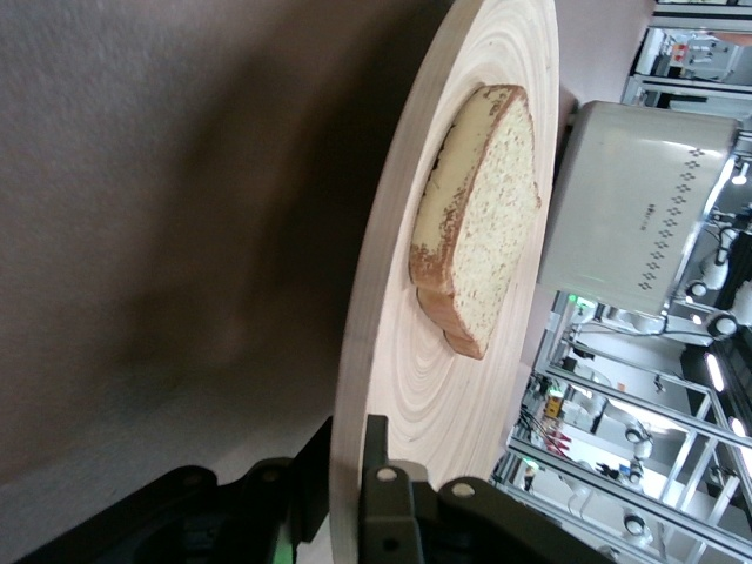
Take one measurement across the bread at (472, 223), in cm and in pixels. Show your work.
Physical span ≈ 9.2 cm
Edges: (435, 322), (523, 88)
Apparent span = √((523 − 435)² + (322 − 88)²) = 250 px
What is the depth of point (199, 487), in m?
0.109
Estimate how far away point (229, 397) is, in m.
0.152
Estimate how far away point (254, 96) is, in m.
0.122
